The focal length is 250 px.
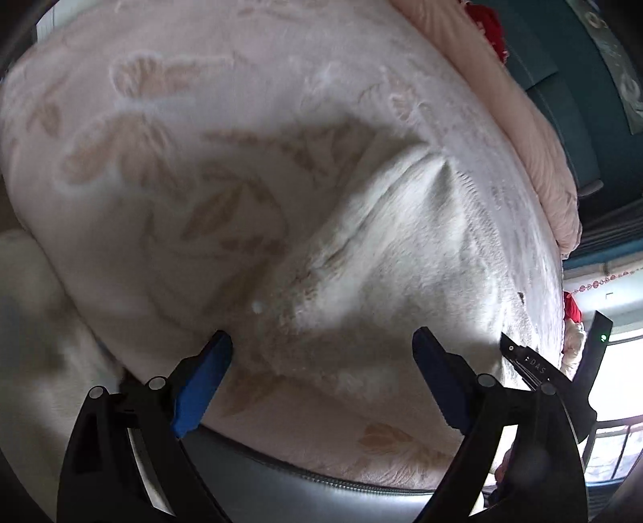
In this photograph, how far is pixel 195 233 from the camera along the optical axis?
0.358 ft

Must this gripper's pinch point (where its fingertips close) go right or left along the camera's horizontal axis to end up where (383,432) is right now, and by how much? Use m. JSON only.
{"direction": "right", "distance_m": 0.048}

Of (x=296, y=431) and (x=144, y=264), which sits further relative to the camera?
(x=296, y=431)

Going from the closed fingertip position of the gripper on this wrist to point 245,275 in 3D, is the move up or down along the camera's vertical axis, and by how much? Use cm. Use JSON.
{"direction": "up", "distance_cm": 2.9}

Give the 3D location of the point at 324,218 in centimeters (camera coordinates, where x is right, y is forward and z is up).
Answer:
(0.4, 14.8, 2.7)

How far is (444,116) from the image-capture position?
31.2cm

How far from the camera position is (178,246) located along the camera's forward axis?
0.104 meters

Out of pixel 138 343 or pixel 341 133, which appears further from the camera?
pixel 341 133

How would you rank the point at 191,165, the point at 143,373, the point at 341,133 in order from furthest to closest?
the point at 341,133, the point at 191,165, the point at 143,373

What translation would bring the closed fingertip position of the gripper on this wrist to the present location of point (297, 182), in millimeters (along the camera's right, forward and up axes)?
(-12, 14, 84)

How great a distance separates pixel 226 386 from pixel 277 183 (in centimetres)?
11.3

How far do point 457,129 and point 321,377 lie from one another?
0.428 m

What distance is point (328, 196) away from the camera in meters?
0.153

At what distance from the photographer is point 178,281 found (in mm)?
101

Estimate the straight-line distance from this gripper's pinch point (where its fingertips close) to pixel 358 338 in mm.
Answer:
24

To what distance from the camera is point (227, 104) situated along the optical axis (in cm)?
12.8

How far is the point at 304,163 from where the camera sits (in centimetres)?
15.0

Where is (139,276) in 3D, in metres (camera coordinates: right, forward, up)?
(-0.082, 0.092, -0.006)

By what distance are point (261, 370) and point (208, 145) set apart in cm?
12.5

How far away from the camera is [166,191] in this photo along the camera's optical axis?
104 mm

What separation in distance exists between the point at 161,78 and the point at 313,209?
145 millimetres

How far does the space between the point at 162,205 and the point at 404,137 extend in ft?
0.740

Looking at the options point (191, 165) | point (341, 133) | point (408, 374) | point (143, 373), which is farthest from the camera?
point (341, 133)

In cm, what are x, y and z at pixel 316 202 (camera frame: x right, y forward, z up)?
(-0.1, 14.8, 3.7)

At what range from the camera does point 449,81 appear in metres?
0.430

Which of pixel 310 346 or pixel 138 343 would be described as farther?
pixel 310 346

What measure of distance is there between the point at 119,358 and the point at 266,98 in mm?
181
